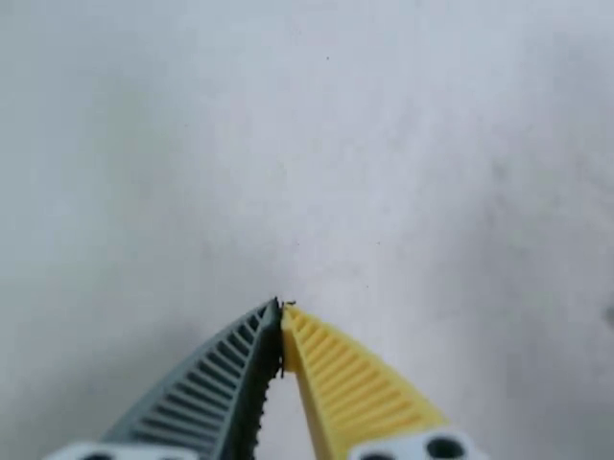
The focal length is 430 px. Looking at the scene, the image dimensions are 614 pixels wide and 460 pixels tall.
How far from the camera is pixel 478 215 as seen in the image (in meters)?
0.172

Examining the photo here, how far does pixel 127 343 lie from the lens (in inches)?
6.00

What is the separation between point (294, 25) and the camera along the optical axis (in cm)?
20.3

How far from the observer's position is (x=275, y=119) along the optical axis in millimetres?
185

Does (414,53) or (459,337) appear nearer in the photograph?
(459,337)

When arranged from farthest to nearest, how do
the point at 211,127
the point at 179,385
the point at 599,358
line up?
the point at 211,127
the point at 599,358
the point at 179,385

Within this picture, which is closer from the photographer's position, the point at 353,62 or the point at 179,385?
the point at 179,385

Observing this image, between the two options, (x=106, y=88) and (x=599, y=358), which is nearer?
(x=599, y=358)

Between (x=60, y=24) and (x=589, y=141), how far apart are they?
241 millimetres

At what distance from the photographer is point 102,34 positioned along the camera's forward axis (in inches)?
7.82

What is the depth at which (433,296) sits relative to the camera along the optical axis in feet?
0.527

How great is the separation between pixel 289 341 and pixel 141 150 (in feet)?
0.359

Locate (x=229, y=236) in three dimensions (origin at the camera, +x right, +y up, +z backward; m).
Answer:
(-0.030, -0.002, -0.167)

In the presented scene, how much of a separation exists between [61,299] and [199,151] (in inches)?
2.98

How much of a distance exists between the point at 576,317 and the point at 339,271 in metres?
0.088

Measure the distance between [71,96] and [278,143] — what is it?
0.301ft

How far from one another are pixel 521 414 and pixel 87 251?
0.542ft

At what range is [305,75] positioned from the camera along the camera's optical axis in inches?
7.62

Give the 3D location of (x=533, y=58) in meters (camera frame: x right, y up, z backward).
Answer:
(0.104, 0.079, -0.199)

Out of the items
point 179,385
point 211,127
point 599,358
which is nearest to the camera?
point 179,385

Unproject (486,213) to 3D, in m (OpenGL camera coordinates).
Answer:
(0.071, 0.007, -0.173)

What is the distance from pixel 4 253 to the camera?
16.2 cm

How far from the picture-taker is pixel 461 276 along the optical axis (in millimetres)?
164
